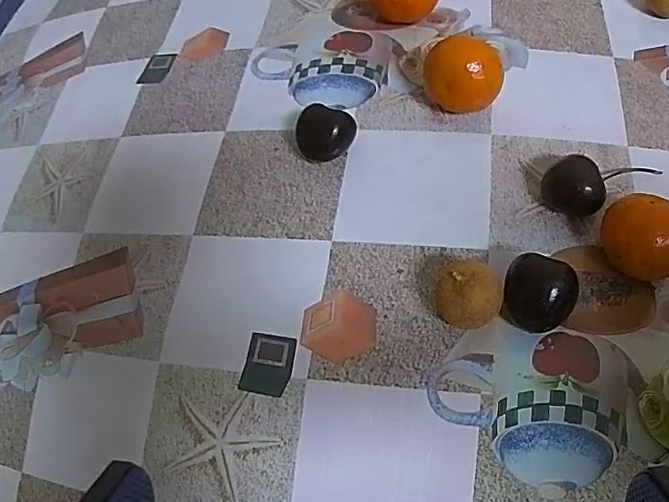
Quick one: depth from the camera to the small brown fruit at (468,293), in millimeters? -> 206 mm
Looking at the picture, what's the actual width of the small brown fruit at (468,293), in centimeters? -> 2.5 cm
